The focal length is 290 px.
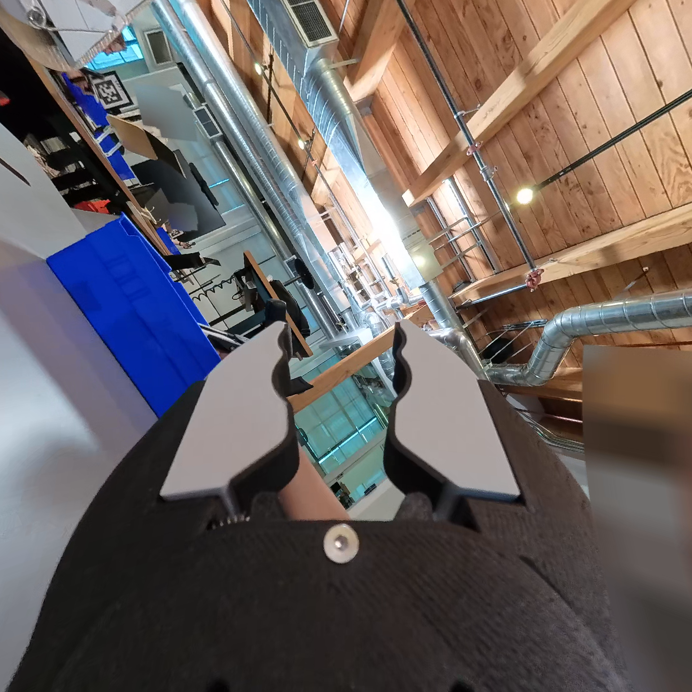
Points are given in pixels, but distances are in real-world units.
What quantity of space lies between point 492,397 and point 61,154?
4.59 metres

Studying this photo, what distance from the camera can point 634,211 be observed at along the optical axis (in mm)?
1982

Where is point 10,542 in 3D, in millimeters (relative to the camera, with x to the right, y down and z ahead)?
(-155, 91, 134)

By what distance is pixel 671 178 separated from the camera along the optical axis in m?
1.76

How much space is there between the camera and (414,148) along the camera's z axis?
3.15m

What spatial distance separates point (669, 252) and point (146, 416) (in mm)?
2990

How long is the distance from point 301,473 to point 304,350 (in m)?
1.44

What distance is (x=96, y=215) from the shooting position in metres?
2.60

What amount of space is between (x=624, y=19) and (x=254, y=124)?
466.0 cm

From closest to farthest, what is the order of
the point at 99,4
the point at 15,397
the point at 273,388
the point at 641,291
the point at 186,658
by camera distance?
the point at 186,658 < the point at 273,388 < the point at 15,397 < the point at 99,4 < the point at 641,291

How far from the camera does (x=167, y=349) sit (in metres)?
0.37

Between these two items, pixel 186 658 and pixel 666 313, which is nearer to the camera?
pixel 186 658

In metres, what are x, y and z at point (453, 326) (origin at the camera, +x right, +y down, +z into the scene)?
(1.119, -0.205, 3.029)

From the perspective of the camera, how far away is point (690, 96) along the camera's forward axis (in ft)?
4.99

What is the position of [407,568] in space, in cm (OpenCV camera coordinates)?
(1.0, 3.6, 4.7)

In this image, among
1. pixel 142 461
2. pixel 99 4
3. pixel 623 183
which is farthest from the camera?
pixel 623 183

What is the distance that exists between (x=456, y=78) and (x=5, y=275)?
3.32 m

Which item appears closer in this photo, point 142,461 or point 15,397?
point 142,461

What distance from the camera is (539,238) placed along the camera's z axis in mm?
2586

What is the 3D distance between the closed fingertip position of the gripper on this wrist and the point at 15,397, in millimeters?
219

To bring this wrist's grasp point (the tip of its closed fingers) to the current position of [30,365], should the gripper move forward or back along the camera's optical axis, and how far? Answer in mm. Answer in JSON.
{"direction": "forward", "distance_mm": 72}

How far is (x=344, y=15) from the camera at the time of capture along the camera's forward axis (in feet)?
9.53

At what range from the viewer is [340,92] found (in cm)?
261.5

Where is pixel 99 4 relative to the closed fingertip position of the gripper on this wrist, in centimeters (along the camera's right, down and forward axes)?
(-21.0, -28.3, 10.4)

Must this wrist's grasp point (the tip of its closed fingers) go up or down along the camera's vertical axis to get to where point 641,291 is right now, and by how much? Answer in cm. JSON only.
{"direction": "up", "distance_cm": 40.6}

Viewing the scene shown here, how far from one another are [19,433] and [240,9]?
246.67 inches
